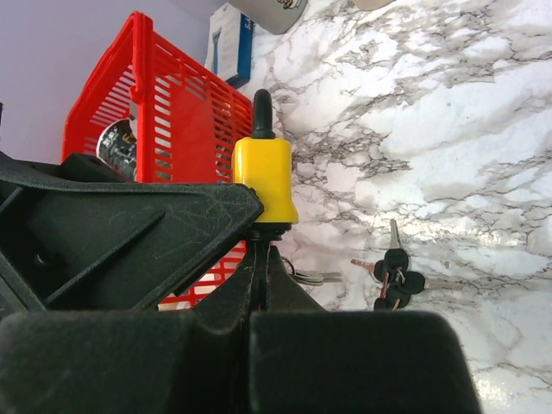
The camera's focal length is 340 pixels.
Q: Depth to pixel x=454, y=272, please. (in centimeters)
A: 35.1
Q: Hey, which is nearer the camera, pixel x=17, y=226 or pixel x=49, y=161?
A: pixel x=17, y=226
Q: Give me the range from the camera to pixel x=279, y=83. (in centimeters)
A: 59.7
